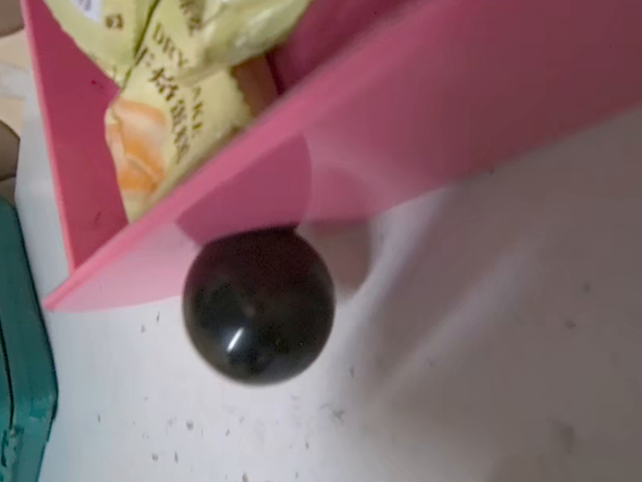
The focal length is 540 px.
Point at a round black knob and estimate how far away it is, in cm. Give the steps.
Pixel: (258, 301)
Opposite edges: (184, 319), (333, 297)
Size in the image = sqrt((333 - 184)**2 + (319 - 297)**2) = 151 px
Real size ~ 2.8 cm
Depth = focal length * real size / size in the image = 540 * 2.8 / 151 = 10.0 cm
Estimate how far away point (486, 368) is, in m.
0.10
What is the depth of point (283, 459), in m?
0.15
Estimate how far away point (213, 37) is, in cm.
9.5
